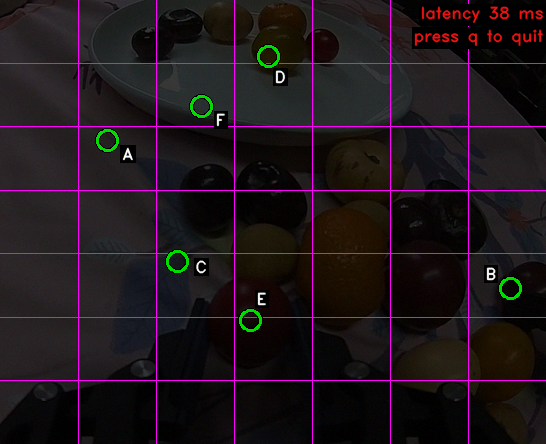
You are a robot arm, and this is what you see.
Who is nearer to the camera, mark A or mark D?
mark A
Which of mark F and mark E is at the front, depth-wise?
mark E
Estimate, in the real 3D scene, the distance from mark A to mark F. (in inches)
2.5
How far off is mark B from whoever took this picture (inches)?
5.9
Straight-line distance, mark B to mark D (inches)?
9.0
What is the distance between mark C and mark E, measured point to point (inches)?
1.9
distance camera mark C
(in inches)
5.3
